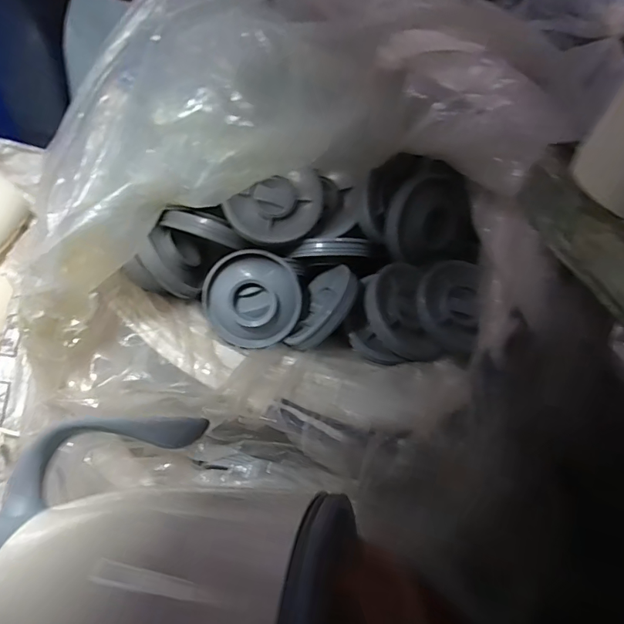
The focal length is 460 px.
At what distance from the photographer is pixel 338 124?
547mm

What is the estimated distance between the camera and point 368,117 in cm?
55.9

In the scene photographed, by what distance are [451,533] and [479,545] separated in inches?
1.25

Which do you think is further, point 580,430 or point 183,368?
point 183,368

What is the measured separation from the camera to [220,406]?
1.912 feet

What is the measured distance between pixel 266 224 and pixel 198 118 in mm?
184

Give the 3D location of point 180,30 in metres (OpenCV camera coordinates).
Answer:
(-0.140, -0.300, 0.497)

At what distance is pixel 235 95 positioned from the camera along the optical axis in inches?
19.31

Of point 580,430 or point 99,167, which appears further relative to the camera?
point 99,167

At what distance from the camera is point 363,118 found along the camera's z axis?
1.819ft

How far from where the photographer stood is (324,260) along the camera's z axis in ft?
2.22

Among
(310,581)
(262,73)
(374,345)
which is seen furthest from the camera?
(374,345)

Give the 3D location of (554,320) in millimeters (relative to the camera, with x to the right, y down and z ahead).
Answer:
(252, 9, 480)

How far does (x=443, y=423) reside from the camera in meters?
0.50

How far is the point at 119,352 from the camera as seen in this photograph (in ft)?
1.92

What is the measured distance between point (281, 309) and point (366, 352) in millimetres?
139

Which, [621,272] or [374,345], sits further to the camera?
[374,345]

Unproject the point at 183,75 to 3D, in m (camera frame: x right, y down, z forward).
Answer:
(-0.137, -0.252, 0.495)

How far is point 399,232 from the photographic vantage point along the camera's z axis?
2.192 feet

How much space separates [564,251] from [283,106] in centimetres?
33.5

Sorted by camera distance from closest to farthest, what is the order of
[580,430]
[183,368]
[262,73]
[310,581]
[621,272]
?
1. [310,581]
2. [621,272]
3. [580,430]
4. [262,73]
5. [183,368]

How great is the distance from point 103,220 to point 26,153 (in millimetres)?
380

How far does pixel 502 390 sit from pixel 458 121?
1.031 ft
